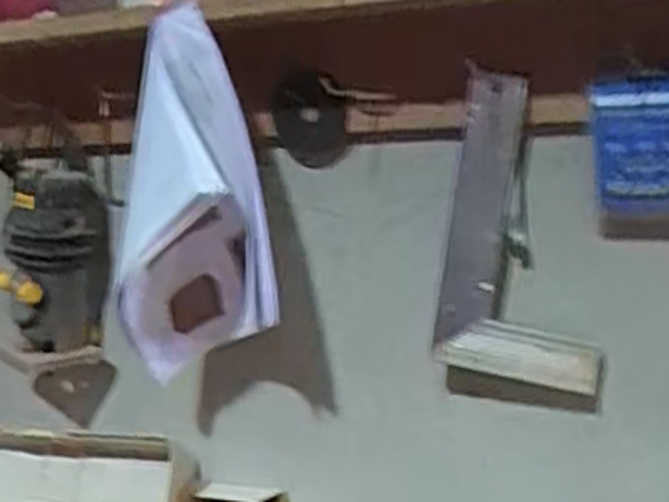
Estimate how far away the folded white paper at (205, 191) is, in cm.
83.3
